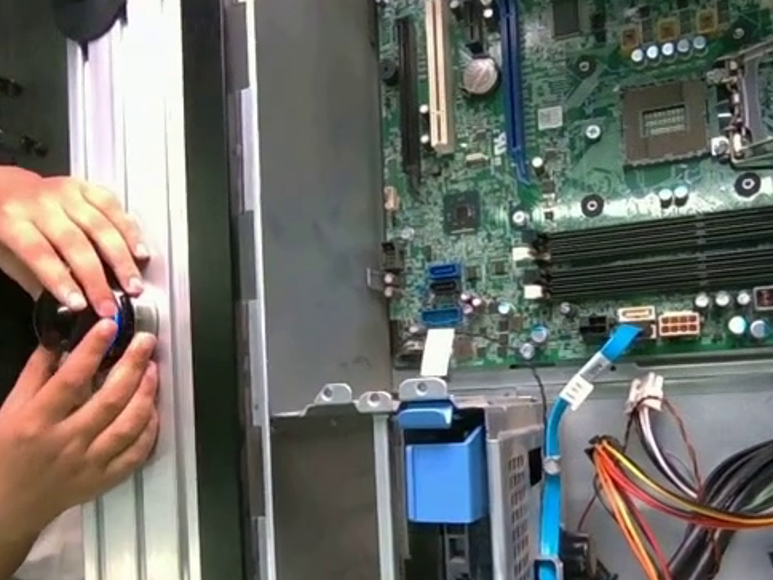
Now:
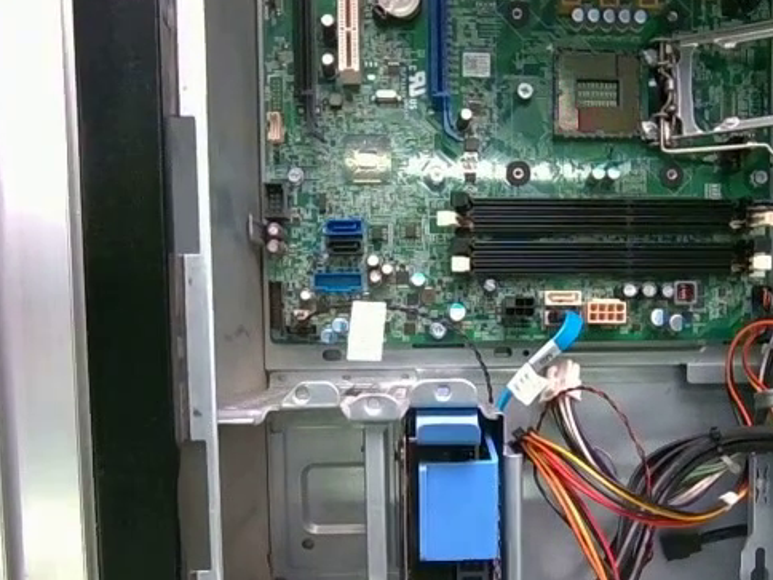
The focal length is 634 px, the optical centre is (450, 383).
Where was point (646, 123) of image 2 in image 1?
[716, 139]
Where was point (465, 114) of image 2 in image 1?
[536, 162]
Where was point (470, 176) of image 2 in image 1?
[549, 214]
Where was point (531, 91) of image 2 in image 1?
[598, 131]
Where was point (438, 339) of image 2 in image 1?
[527, 359]
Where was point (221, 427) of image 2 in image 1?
[274, 418]
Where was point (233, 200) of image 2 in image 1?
[352, 259]
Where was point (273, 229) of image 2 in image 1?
[388, 278]
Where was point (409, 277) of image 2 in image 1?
[497, 307]
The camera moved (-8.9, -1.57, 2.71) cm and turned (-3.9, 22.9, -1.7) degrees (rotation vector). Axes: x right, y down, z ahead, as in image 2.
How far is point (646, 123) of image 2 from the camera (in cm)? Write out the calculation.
In image 1: (716, 139)
Lens distortion: small
Corrected for the turn = (716, 139) rotated by (3.9, -22.9, 1.7) degrees = (459, 114)
Parallax in x = 459 - 646 = -187 px
Pixels from centre = 459 - 450 = 9 px
Depth = (focal length · move right - pixels from centre · move ahead) / parallax = (634 · (-8.9) - 9 · 2.71) / (-187) = (-5642.6 - 24.39) / (-187) = -5666.99 / (-187) = 30.3 cm
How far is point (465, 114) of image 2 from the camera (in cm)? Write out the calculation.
In image 1: (536, 162)
Lens distortion: small
Corrected for the turn = (536, 162) rotated by (3.9, -22.9, 1.7) degrees = (285, 105)
Parallax in x = 285 - 465 = -180 px
Pixels from centre = 285 - 450 = -165 px
Depth = (focal length · move right - pixels from centre · move ahead) / parallax = (634 · (-8.9) - (-165) · 2.71) / (-180) = (-5642.6 - (-447.15)) / (-180) = -5195.45 / (-180) = 28.9 cm
